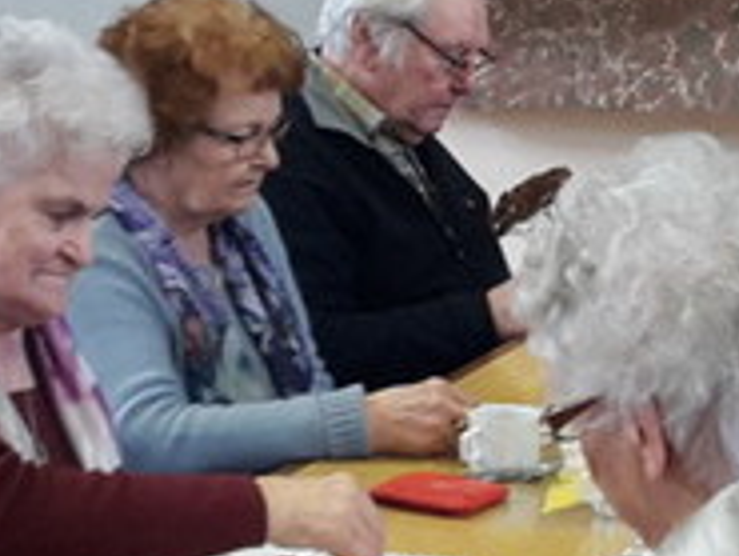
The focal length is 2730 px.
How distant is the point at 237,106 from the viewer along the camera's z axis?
3318mm

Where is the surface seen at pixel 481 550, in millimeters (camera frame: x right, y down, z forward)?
(118, 287, 2870)

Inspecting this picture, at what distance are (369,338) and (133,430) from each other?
0.73 metres

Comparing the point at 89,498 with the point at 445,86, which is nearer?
the point at 89,498

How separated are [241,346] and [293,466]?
29 centimetres

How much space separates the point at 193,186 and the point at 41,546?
33.8 inches

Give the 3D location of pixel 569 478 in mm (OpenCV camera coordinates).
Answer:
(229, 229, 3118)

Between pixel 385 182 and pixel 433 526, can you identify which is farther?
pixel 385 182

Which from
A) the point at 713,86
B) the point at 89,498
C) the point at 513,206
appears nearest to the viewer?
the point at 89,498

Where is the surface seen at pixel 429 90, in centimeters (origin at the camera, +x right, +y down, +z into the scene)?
(9, -28, 411)

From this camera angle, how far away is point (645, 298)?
7.50ft

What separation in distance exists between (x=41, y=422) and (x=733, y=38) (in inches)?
119

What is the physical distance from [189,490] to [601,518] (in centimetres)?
56

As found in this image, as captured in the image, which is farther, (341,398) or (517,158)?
(517,158)

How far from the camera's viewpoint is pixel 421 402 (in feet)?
10.7

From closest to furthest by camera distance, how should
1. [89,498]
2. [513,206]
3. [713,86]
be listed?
1. [89,498]
2. [513,206]
3. [713,86]

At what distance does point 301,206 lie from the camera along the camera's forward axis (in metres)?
3.96

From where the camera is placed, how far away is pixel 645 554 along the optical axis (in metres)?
2.82

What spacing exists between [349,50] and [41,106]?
1.44 meters

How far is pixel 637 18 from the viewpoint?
5743 mm

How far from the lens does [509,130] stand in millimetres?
5989

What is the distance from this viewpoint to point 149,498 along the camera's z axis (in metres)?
2.62

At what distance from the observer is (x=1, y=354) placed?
9.44 ft
